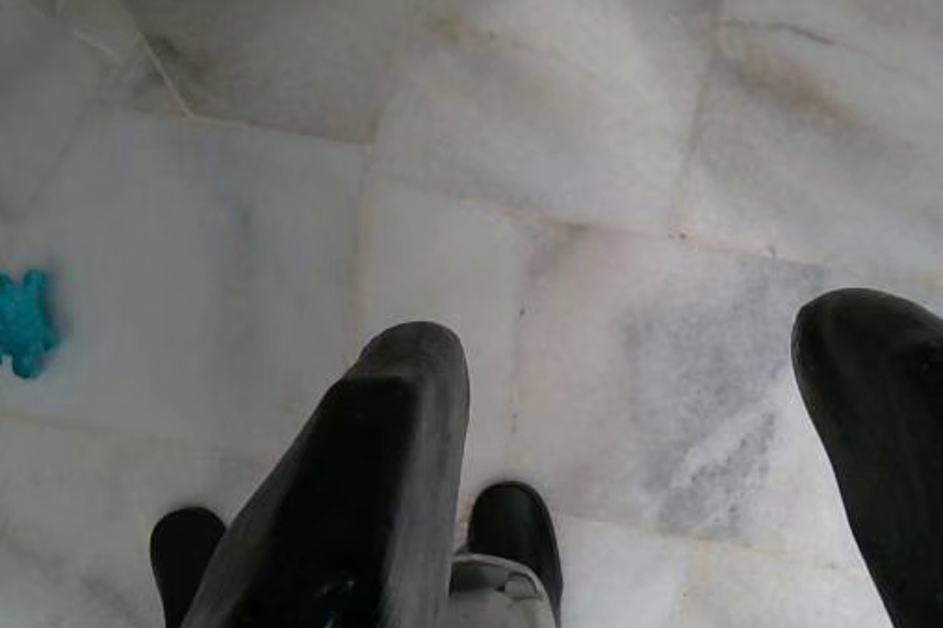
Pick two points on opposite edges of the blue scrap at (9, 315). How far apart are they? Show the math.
True size: about 9.2 cm
Edges: (2, 274), (20, 376)
Size in the image = sqrt((20 - 2)^2 + (376 - 274)^2) = 104 px
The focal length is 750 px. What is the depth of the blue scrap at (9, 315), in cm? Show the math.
Depth = focal length * true size / size in the image = 750 * 9.2 / 104 = 66.3 cm
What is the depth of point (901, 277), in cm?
65.3
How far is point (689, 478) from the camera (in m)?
0.64
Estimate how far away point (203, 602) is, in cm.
6.2
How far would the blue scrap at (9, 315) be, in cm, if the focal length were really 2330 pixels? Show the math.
Depth = focal length * true size / size in the image = 2330 * 9.2 / 104 = 206.1 cm
